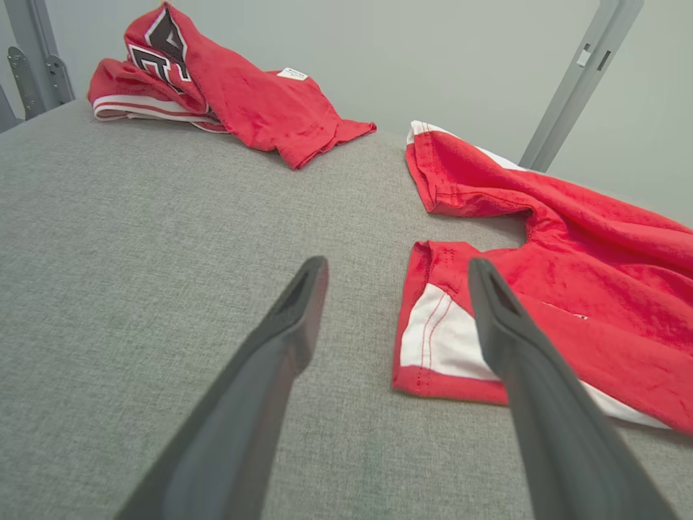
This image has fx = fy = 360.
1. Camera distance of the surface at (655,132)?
0.637 metres
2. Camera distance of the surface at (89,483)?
0.143 metres
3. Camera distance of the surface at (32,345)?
0.174 metres
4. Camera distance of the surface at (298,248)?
0.237 metres
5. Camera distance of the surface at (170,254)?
0.220 metres
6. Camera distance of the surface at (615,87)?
0.599 metres
